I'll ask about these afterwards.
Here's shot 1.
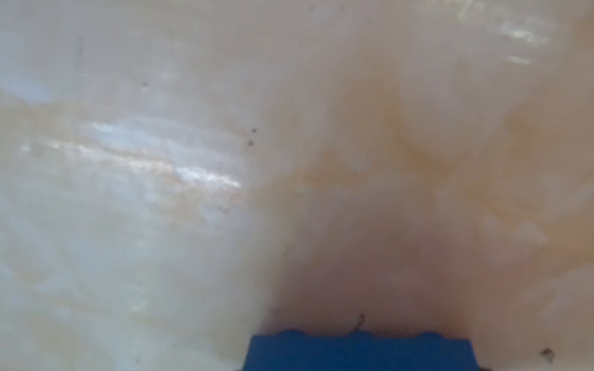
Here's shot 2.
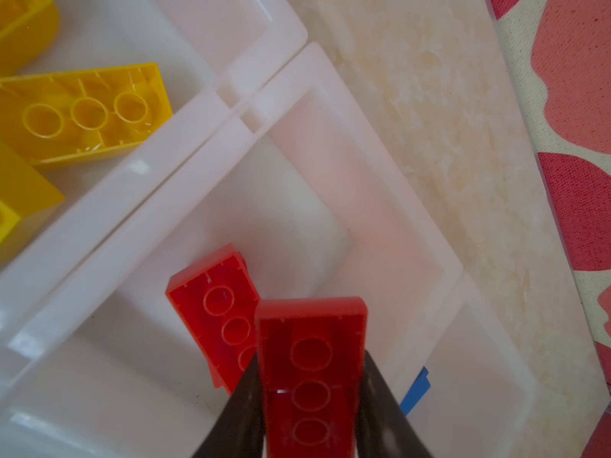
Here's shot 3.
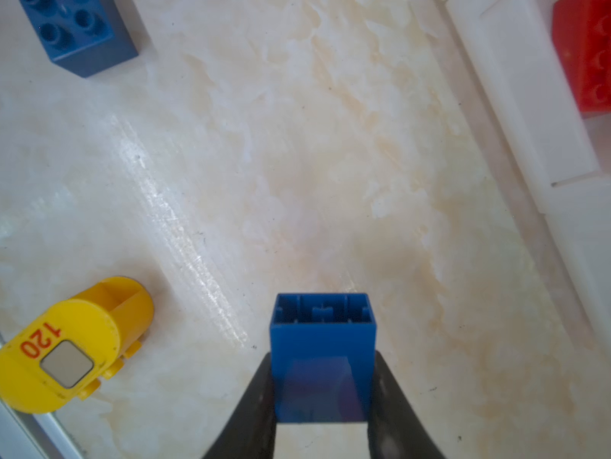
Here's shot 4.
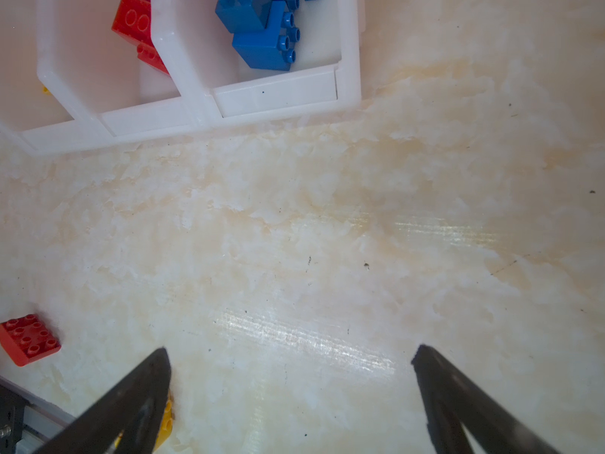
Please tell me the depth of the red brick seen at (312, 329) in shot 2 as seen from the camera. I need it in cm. 7.1 centimeters.
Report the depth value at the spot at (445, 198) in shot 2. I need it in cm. 22.8 centimeters.
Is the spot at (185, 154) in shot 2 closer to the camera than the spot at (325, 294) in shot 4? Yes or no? Yes.
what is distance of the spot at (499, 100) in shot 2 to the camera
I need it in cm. 24.1 centimeters.
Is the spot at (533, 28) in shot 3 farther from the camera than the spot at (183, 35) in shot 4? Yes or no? No.
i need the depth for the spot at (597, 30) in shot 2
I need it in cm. 21.2 centimeters.
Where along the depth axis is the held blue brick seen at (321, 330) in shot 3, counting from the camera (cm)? 7.5 centimeters.
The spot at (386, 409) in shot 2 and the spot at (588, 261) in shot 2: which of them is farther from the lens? The spot at (588, 261) in shot 2.
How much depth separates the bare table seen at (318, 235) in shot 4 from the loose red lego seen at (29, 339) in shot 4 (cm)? 7.7 centimeters.
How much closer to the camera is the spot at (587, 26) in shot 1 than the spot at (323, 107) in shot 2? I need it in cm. 3.0 centimeters.
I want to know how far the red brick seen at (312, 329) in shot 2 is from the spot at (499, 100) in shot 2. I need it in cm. 28.8 centimeters.
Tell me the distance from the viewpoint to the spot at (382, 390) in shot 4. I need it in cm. 19.8 centimeters.
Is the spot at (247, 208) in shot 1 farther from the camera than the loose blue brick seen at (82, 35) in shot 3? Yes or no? No.
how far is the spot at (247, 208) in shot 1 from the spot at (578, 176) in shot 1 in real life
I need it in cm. 6.5 centimeters.
